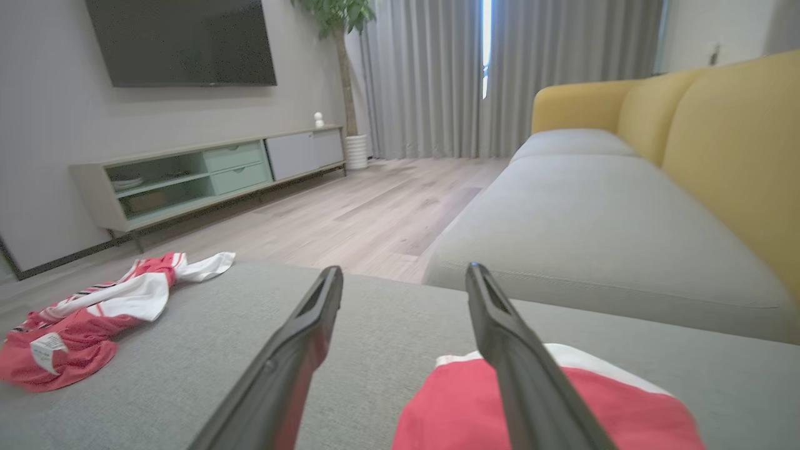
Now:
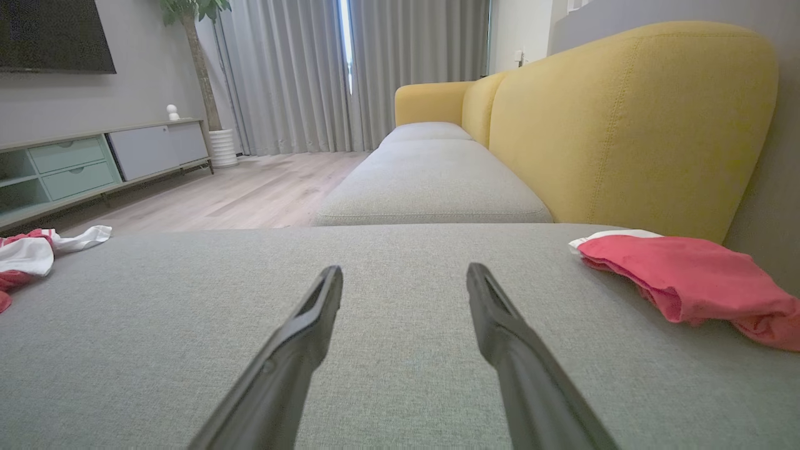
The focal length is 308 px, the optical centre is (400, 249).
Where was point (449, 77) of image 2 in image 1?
[603, 75]
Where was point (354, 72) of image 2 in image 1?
[489, 75]
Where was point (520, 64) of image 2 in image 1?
[713, 58]
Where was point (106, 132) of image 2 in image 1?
[264, 138]
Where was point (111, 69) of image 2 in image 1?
[273, 82]
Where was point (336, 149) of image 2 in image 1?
[461, 154]
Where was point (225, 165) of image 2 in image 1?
[357, 168]
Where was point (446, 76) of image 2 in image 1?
[600, 74]
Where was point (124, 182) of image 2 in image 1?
[273, 182]
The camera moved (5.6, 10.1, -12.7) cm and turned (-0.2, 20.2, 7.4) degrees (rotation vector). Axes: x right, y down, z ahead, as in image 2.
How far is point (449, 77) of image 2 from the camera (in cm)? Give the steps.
Same point in image 1: (603, 75)
Lens distortion: small
Without the rotation = (603, 75) rotated by (0.2, -20.2, -7.4) degrees = (453, 82)
Shift in y = 82 - 77 = 5 px, too small to triangulate
Depth ≈ 336.4 cm
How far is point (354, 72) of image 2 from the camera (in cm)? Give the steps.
Same point in image 1: (489, 75)
Lens distortion: small
Without the rotation = (489, 75) rotated by (0.2, -20.2, -7.4) degrees = (356, 75)
Shift in y = 75 - 72 = 3 px, too small to triangulate
Depth ≈ 342.4 cm
